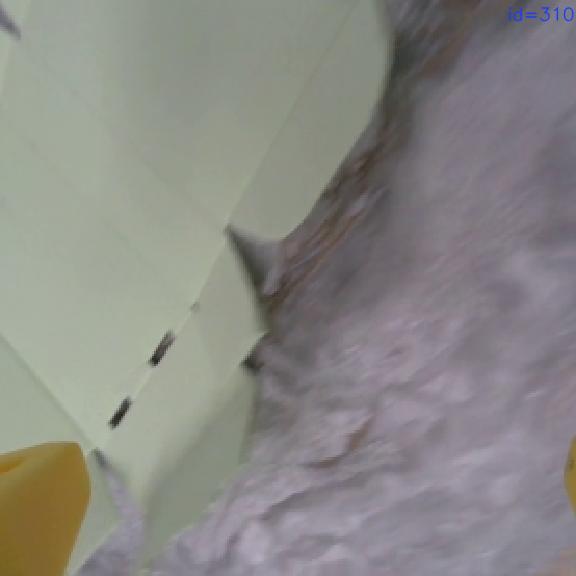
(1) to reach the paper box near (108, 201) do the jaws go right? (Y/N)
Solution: N
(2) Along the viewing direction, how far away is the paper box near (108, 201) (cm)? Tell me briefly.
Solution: Along the camera's viewing axis, the paper box near (108, 201) is 22.0 cm out.
